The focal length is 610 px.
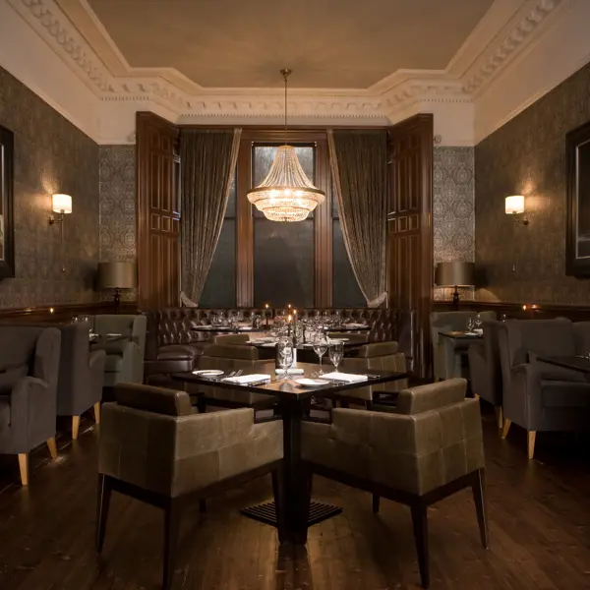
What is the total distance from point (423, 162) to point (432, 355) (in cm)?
269

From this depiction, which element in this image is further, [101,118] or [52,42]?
[101,118]

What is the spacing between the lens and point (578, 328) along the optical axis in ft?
17.3

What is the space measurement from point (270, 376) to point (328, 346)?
1.29ft

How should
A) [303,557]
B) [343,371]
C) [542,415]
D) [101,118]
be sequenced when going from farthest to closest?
1. [101,118]
2. [542,415]
3. [343,371]
4. [303,557]

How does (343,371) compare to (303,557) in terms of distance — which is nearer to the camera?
(303,557)

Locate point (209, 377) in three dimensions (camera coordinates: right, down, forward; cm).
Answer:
(-47, 46, 339)

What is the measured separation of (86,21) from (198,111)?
2653 millimetres

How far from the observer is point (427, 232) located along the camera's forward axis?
8.48 m

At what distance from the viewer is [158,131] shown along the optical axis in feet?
28.8

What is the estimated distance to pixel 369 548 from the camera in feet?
9.66

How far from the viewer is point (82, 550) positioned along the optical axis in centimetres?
295

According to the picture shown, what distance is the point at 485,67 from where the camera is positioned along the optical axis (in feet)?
25.1

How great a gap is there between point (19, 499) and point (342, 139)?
6918 mm

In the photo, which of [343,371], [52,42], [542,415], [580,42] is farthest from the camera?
[52,42]

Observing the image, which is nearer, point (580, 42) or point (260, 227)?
point (580, 42)

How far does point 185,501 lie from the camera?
8.32 feet

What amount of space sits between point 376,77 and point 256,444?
6739 millimetres

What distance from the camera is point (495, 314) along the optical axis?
7559 mm

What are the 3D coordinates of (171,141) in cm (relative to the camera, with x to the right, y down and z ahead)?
(-184, -229, 905)

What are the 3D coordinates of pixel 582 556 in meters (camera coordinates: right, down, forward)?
(1.36, 1.23, 2.87)

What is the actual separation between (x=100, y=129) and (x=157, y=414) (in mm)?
6884

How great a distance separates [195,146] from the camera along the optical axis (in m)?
9.06
